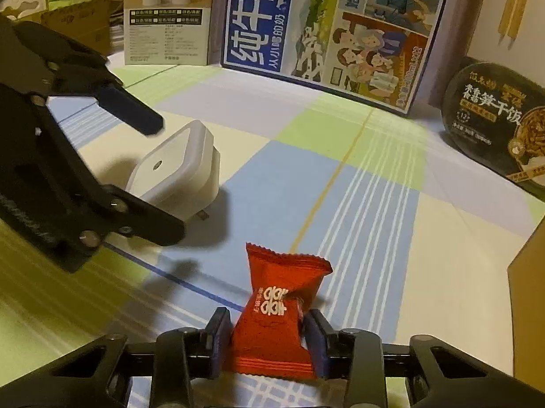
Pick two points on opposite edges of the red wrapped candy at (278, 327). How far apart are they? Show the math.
Real span ≈ 6.0 cm
Opposite edges: (271, 377), (289, 254)
Span in pixels = √((289 - 271)² + (377 - 254)²) = 124 px
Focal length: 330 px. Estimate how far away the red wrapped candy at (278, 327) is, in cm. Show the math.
Depth = focal length · real span / span in pixels = 330 · 6.0 / 124 = 16.0 cm
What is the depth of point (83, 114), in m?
0.308
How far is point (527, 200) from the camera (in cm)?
30.5
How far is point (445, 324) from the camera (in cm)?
17.8
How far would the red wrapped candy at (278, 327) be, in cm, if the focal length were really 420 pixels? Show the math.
Depth = focal length · real span / span in pixels = 420 · 6.0 / 124 = 20.3 cm
